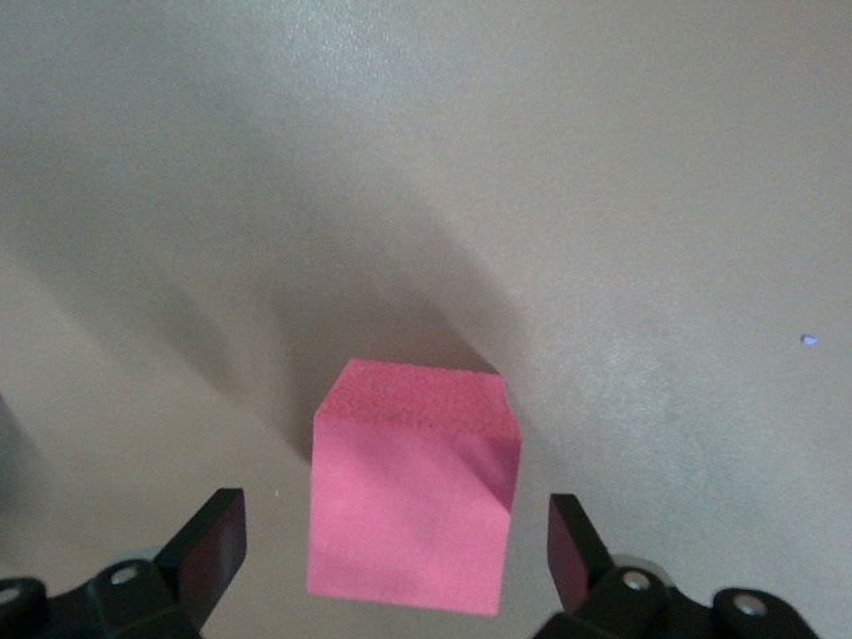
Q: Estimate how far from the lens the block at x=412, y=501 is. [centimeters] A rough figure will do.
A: around 15 cm
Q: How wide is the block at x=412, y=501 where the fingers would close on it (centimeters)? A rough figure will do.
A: around 6 cm
